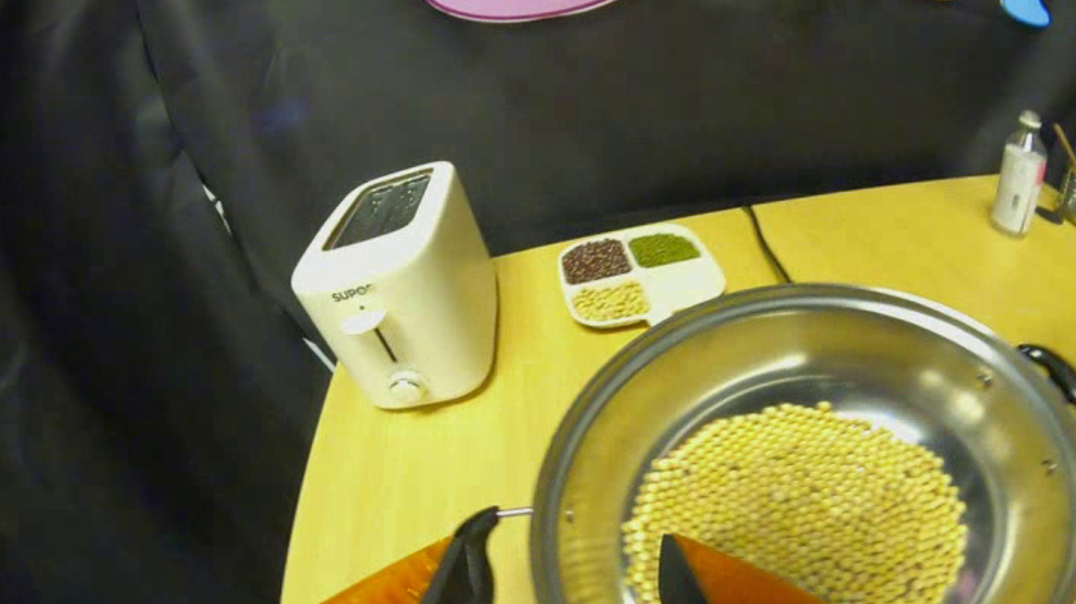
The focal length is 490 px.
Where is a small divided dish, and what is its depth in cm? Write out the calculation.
Location: (638, 271)
Edge pixels: (564, 292), (714, 261)
Size in pixels = √((714 - 564)² + (292 - 261)²) = 153 px
Physical size ≈ 15.7 cm
Depth = focal length · physical size / size in pixels = 490 · 15.7 / 153 = 50.3 cm
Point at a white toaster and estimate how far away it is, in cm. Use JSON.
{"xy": [394, 283], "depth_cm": 31.6}
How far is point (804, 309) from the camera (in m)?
0.242
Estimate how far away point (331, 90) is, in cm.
43.8
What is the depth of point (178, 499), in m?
0.408
